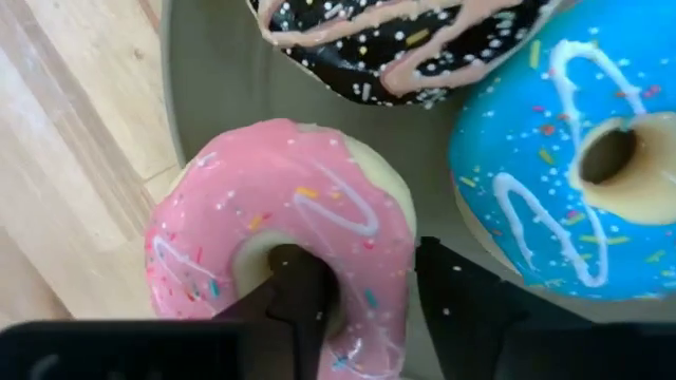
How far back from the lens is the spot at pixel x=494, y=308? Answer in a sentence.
From where the picture was taken, the spot at pixel x=494, y=308 is about 6.2 cm away.

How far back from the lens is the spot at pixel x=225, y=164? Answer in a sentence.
From where the picture was taken, the spot at pixel x=225, y=164 is about 7.9 cm away.

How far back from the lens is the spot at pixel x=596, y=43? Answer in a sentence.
From where the picture was taken, the spot at pixel x=596, y=43 is about 6.7 cm away.

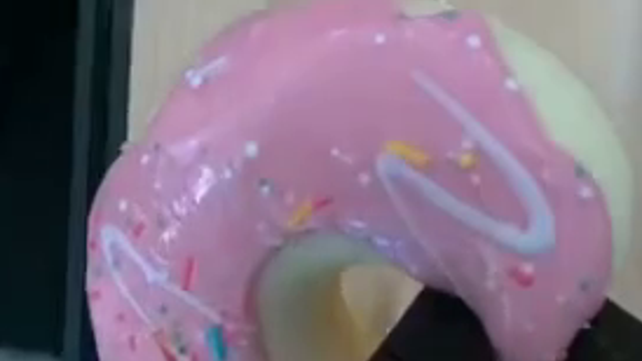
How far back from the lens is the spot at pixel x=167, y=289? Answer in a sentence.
From where the picture was taken, the spot at pixel x=167, y=289 is about 10.2 cm away.

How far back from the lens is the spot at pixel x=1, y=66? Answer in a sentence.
From where the picture was taken, the spot at pixel x=1, y=66 is about 51.3 cm away.

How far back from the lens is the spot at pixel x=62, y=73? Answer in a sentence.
From where the picture was taken, the spot at pixel x=62, y=73 is about 50.8 cm away.

